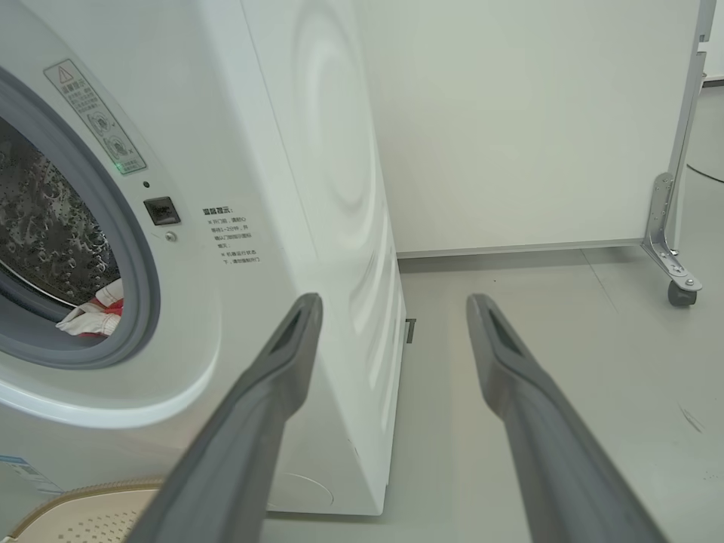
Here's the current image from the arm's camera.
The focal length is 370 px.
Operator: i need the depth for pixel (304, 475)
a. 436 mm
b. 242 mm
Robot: a. 436 mm
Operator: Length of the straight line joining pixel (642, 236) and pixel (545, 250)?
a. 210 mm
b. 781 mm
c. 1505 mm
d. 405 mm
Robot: a. 210 mm
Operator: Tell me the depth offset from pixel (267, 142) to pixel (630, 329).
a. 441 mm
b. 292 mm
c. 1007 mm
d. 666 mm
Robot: a. 441 mm
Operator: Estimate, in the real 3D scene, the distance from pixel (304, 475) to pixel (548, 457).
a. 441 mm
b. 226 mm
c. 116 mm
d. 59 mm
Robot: a. 441 mm
